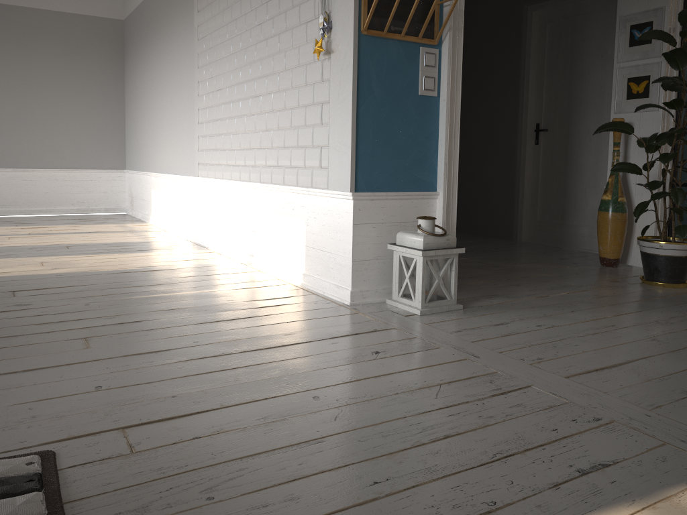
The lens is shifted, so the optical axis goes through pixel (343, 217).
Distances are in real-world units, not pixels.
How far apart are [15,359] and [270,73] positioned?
237cm

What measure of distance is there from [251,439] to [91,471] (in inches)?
15.6

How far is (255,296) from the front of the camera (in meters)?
3.28

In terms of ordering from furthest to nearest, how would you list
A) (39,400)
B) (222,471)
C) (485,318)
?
(485,318)
(39,400)
(222,471)

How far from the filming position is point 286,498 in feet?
4.33

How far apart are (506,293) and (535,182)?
2644mm

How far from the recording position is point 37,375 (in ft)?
6.69

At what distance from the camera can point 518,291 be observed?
3.56 metres

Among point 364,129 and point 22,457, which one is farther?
point 364,129

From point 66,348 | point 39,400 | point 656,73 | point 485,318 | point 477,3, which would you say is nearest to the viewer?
point 39,400

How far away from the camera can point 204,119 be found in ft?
16.7

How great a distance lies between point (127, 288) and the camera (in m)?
3.42

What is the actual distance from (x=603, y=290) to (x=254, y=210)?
2.37 meters

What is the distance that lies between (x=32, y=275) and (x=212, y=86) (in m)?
2.05

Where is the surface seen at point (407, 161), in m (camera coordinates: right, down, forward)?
(0.35, -0.30, 3.25)

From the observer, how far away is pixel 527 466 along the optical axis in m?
1.48

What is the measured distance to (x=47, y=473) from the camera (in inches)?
54.3

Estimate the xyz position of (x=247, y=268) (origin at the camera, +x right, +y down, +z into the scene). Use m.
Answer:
(-0.67, 0.36, 4.14)

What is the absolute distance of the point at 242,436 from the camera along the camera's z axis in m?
1.61

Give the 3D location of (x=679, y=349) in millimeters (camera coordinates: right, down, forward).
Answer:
(1407, 555, 2482)

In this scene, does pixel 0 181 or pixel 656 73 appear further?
pixel 0 181

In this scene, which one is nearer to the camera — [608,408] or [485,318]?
[608,408]

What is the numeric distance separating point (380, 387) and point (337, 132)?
1570mm
